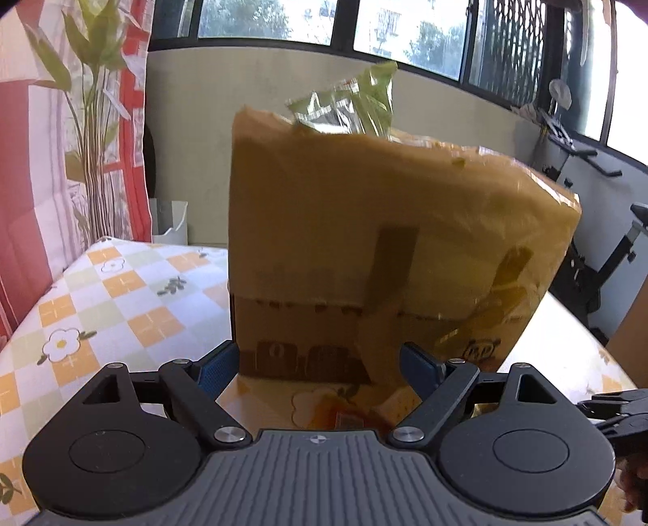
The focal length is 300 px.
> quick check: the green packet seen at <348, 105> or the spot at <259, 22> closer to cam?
green packet seen at <348, 105>
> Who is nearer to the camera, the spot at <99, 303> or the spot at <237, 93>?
spot at <99, 303>
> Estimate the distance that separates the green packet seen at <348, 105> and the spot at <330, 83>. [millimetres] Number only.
1267
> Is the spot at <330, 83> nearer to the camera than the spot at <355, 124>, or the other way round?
spot at <355, 124>
